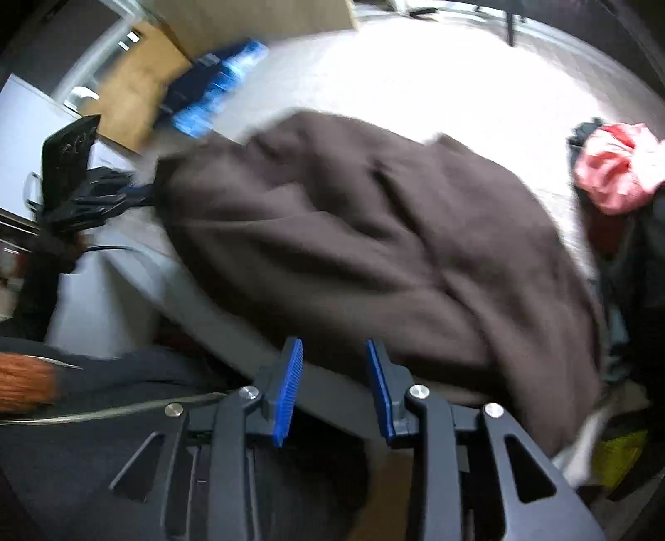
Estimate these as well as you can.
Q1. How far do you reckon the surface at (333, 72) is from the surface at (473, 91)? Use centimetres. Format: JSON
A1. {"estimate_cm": 19.5}

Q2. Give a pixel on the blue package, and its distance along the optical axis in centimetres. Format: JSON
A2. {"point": [215, 87], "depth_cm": 36.9}

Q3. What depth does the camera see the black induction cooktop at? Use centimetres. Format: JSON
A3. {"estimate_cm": null}

